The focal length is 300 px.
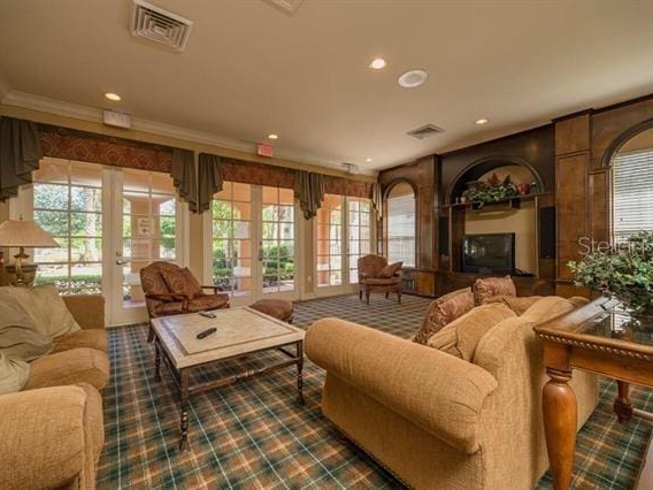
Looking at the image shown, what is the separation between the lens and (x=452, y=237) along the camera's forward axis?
528cm

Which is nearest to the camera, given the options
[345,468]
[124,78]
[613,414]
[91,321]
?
[345,468]

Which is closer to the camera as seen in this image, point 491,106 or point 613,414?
point 613,414

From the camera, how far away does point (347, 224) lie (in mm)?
6175

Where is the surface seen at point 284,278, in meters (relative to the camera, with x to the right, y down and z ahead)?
(-0.75, 0.60, 5.25)

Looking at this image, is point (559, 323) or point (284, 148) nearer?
point (559, 323)

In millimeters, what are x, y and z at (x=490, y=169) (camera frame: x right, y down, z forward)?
(2786, -1287, 5144)

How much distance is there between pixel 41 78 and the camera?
279 cm

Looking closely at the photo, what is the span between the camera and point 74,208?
11.3ft

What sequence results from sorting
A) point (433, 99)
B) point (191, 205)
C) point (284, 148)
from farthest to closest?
1. point (284, 148)
2. point (191, 205)
3. point (433, 99)

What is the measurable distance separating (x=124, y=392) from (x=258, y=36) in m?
2.83

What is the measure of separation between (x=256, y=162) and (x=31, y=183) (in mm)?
2721

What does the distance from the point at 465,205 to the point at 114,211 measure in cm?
520

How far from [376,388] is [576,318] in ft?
3.02

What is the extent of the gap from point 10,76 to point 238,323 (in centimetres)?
326

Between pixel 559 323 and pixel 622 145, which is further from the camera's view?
pixel 622 145

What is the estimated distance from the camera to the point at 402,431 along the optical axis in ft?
4.07

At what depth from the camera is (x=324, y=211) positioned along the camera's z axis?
5.91 metres

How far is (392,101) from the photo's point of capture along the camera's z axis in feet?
11.2

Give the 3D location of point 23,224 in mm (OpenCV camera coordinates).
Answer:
(-2437, -163, 2316)

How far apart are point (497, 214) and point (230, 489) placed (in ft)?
16.7

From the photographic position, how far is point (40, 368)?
4.47 feet

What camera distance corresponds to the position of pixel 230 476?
1.36m
